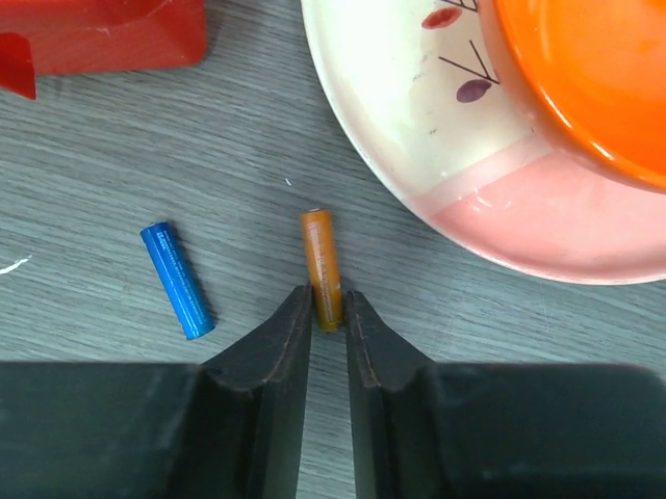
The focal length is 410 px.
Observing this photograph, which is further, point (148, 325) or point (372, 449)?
point (148, 325)

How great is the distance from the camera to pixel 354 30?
0.136 m

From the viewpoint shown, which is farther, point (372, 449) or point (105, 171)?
point (105, 171)

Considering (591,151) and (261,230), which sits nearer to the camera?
(591,151)

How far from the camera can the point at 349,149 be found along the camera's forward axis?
0.486ft

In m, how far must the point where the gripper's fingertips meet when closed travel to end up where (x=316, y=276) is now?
0.011

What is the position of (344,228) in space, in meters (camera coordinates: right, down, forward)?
(0.004, -0.008, 0.150)

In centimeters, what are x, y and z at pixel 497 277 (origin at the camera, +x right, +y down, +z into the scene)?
(6.1, 1.0, 15.1)

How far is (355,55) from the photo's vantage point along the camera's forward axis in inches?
5.37

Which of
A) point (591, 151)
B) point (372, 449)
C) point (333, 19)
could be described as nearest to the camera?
point (372, 449)

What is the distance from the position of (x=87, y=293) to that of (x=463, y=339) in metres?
0.141

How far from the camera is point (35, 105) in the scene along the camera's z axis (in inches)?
5.74

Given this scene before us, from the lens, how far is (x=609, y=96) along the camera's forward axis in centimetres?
11.9

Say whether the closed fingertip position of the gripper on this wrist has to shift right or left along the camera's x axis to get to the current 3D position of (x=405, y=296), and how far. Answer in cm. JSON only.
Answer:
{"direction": "right", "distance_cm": 2.9}

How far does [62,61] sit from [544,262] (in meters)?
0.172

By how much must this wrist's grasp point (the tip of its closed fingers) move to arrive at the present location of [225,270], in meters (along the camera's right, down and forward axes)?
(-0.037, -0.010, 0.000)

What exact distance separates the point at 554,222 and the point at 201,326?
0.423 feet

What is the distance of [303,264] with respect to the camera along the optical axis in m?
0.150

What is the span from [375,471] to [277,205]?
0.336 ft

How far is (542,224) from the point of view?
14.2 centimetres

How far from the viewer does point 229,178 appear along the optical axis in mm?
148

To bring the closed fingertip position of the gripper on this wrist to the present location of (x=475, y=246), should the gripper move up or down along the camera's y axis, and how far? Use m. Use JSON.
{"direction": "up", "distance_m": 0.019}

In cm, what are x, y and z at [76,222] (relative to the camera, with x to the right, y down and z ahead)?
(-9.5, -1.0, 14.8)

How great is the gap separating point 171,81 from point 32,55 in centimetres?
4.0

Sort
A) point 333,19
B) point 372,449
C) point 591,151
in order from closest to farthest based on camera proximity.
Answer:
point 372,449 < point 591,151 < point 333,19

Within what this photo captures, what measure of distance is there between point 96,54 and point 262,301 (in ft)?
0.314

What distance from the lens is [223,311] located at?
0.150 m
